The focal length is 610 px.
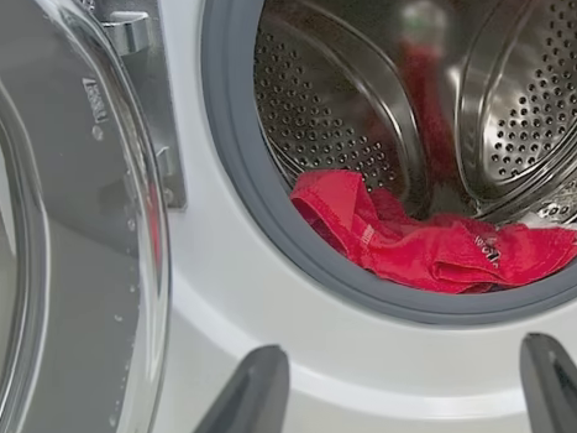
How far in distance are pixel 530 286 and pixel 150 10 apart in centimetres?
29.2

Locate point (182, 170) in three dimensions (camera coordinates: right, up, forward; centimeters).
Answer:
(-6.0, 2.7, 37.9)

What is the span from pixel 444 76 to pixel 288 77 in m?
0.172

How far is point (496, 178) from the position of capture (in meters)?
0.692

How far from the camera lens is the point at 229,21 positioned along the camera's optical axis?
343 mm

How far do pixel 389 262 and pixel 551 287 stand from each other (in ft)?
0.380

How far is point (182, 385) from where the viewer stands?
1.431 ft

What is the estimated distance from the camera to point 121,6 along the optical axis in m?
0.344

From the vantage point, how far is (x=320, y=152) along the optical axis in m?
0.709

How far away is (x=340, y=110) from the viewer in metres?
0.700

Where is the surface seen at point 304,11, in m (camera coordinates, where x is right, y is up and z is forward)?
(0.018, 0.210, 0.646)

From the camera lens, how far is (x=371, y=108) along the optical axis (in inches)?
27.58

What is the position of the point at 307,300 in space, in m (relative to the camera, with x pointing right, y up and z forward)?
(0.013, -0.057, 0.418)

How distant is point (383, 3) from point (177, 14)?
13.87 inches

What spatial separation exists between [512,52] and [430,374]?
1.245 feet

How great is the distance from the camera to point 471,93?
670 mm

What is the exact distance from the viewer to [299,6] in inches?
25.28

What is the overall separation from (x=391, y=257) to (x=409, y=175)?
316 millimetres
